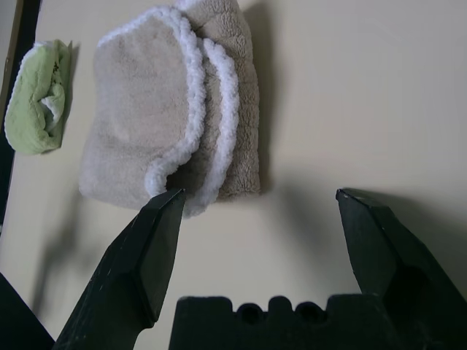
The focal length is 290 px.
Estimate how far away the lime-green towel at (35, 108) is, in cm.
42.5
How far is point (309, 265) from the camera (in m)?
0.137
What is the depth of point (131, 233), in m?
0.088
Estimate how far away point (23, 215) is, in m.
0.521
